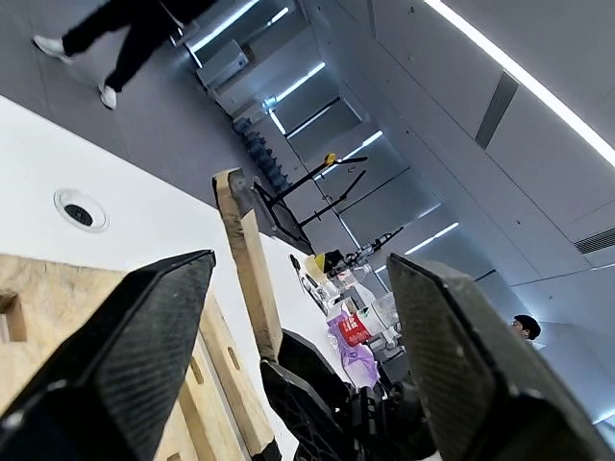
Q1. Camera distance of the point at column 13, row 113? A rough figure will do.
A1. The camera is 30 centimeters from the point at column 13, row 113.

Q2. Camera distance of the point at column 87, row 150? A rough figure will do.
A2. The camera is 38 centimeters from the point at column 87, row 150.

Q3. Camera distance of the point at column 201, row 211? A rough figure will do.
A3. The camera is 58 centimeters from the point at column 201, row 211.

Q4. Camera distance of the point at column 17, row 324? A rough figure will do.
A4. The camera is 18 centimeters from the point at column 17, row 324.

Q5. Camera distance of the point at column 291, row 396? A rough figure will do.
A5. The camera is 20 centimeters from the point at column 291, row 396.

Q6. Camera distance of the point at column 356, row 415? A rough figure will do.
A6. The camera is 23 centimeters from the point at column 356, row 415.

